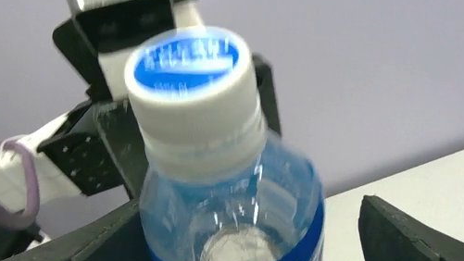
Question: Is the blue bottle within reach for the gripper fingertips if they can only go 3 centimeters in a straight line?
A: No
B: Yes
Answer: A

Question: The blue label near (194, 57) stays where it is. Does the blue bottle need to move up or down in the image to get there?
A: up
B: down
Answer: A

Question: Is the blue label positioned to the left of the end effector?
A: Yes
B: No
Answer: A

